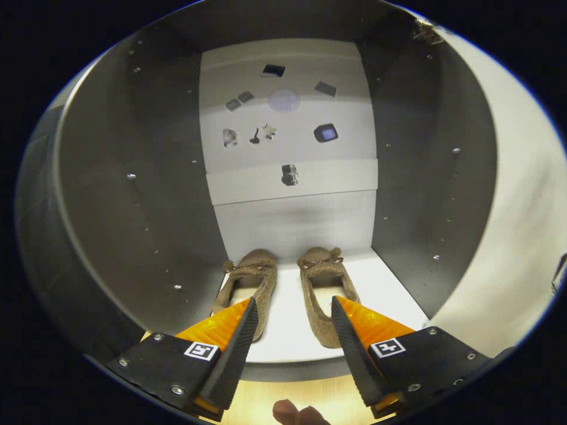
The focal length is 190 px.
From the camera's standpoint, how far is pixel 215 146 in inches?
13.03

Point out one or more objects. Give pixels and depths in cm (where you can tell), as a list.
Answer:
- shoe cabinet (103,200)
- white shelf (381,289): 27.7 cm

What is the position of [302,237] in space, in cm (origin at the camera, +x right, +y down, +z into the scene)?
(4.0, 6.0, 39.6)

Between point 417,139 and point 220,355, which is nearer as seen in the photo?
point 220,355

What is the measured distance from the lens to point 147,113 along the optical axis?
0.509 feet

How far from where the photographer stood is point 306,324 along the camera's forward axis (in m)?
0.234

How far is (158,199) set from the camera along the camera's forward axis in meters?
0.196

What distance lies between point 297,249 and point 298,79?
410 mm

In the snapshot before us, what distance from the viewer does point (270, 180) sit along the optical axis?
355 mm

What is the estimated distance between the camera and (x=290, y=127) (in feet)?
1.069

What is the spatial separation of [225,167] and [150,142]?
0.177 m

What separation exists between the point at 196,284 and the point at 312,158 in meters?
0.313

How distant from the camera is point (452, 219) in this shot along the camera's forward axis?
0.161 meters

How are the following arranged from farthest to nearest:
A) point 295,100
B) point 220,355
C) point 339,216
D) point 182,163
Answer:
point 339,216 → point 295,100 → point 182,163 → point 220,355

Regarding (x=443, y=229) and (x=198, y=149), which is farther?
(x=198, y=149)

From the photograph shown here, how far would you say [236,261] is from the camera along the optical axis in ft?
1.381

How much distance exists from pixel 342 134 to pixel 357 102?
0.093 m

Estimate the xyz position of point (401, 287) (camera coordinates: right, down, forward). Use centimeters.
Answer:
(20.5, 14.8, 26.9)
